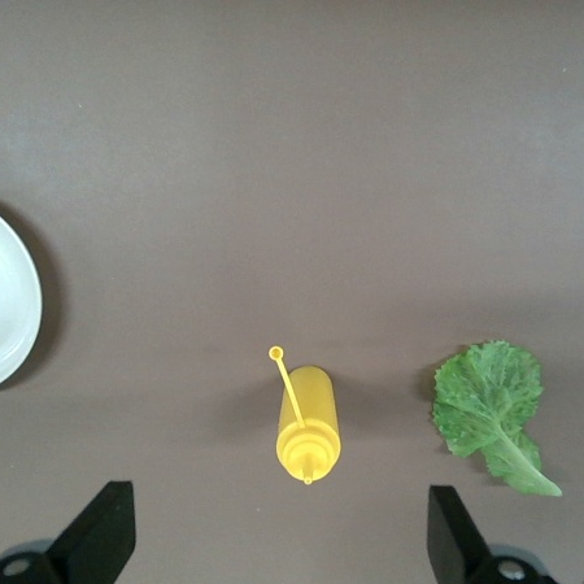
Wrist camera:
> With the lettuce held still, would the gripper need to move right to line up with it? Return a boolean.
true
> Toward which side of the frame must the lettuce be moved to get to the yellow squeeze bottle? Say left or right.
left
